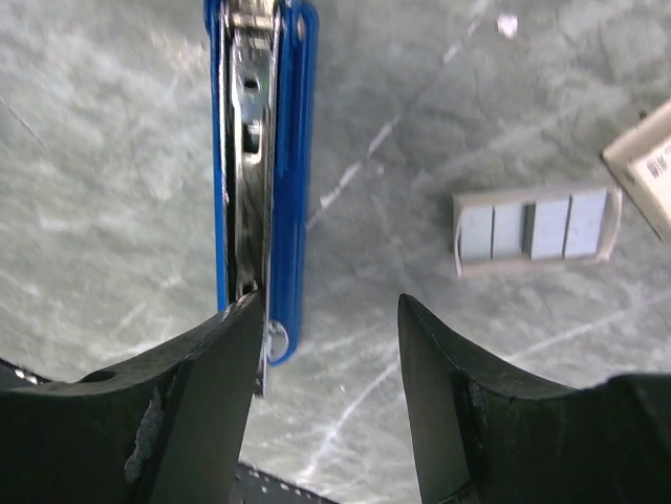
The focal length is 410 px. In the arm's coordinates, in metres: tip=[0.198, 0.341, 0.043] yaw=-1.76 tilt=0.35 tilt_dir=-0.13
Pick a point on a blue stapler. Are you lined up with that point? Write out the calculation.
Blue stapler: at (262, 39)
Going straight down, the gripper lands at: (332, 258)
Error right in the picture: about -0.017 m
Error up in the picture: about 0.084 m
Picture right, in the arm's axes = (cos(yaw), sin(yaw)) = (cos(-1.76), sin(-1.76)) = (-0.188, -0.982)
Picture up, in the arm's axes = (-sin(yaw), cos(yaw)) = (0.982, -0.188)
Move = error right * picture right + error up * picture up = -0.017 * (-0.188, -0.982) + 0.084 * (0.982, -0.188) = (0.086, 0.001) m
Target = tip + move = (0.198, 0.341) + (0.086, 0.001) = (0.284, 0.342) m
Length of the move = sqrt(0.086^2 + 0.001^2) = 0.086 m
Lined up (within 0.02 m)? 0.086 >= 0.02, so no
